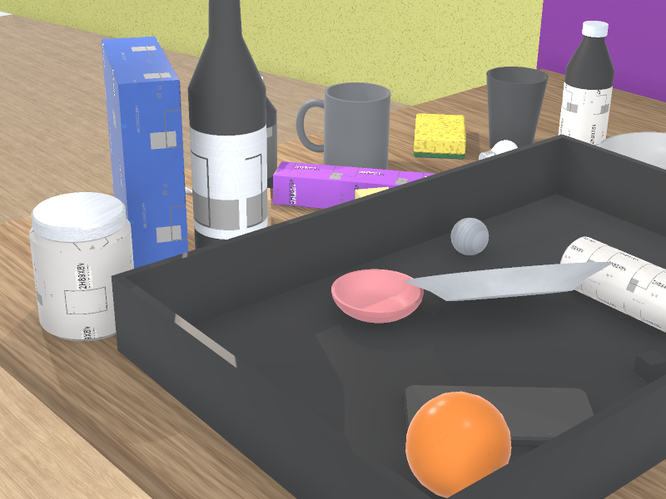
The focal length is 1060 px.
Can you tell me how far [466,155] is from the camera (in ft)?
4.613

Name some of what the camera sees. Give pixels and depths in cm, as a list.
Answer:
- mug [351, 125]: 128.7 cm
- sponge [439, 136]: 138.9 cm

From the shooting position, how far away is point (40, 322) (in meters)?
0.976

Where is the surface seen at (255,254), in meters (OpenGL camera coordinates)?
(-0.073, -0.005, -1.004)

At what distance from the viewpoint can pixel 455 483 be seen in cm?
73.0

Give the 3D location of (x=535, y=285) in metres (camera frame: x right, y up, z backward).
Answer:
(0.172, -0.031, -0.900)

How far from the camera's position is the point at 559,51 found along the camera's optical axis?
1744mm

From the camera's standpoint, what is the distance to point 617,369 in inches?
36.46

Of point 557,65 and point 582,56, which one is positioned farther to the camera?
point 557,65

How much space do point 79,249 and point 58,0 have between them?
15.275ft

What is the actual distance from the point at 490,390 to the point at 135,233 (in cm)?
37.1

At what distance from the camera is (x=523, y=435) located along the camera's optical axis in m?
0.823

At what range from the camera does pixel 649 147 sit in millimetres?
1369

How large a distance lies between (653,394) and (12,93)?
3.923 meters

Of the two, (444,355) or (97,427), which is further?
(444,355)

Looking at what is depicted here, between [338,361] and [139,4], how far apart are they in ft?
14.071

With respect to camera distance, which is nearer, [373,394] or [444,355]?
[373,394]

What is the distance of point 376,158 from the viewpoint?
1.314m
